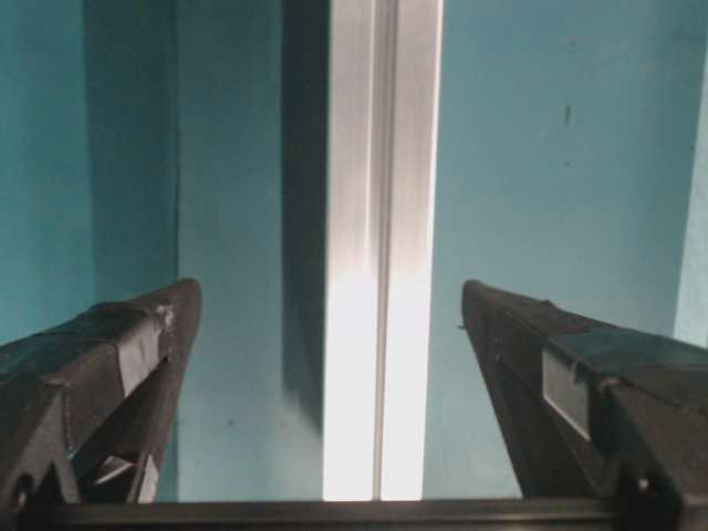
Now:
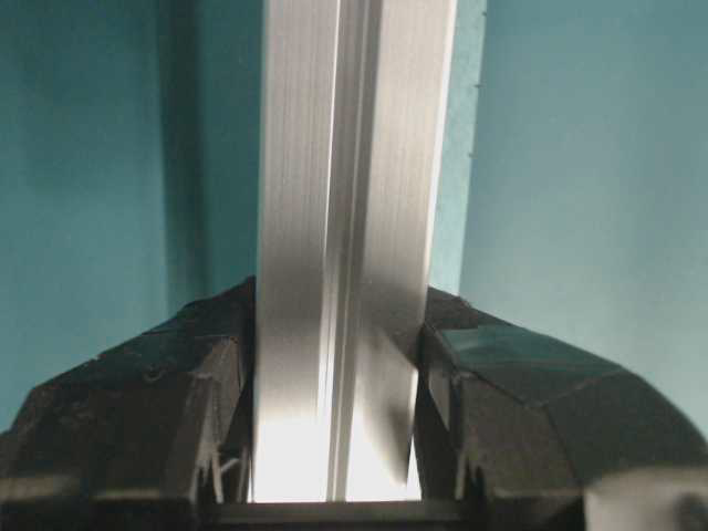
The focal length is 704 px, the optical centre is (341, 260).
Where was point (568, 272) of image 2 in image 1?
out of view
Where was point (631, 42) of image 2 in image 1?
out of view
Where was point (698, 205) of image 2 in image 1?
out of view
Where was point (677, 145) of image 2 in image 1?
out of view
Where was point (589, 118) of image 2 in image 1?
out of view
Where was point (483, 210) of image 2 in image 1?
out of view
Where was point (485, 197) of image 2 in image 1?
out of view
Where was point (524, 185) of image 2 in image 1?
out of view
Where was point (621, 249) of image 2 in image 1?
out of view
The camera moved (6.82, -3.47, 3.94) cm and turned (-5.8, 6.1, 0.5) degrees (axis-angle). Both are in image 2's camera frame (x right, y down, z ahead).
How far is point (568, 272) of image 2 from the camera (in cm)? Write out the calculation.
Same point in image 1: out of view, so can't triangulate
Depth: about 19.1 cm
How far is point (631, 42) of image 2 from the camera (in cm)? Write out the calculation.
Same point in image 1: out of view, so can't triangulate
Depth: about 17.6 cm
